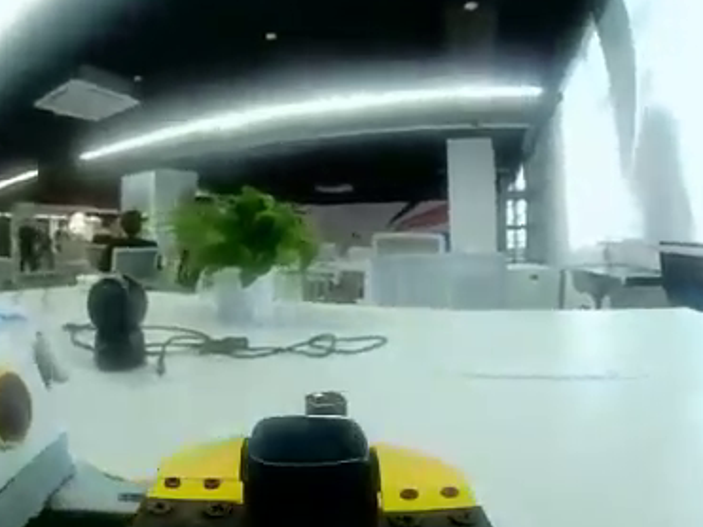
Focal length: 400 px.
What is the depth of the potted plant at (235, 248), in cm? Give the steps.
True span ≈ 23.7 cm
Edges: (206, 277), (282, 204)
Span in the image = √((282 − 206)² + (277 − 204)²) = 105 px
Depth = focal length × true span / span in the image = 400 × 23.7 / 105 = 90.3 cm
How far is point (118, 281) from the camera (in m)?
0.512
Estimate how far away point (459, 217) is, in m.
5.002
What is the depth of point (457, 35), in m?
2.805
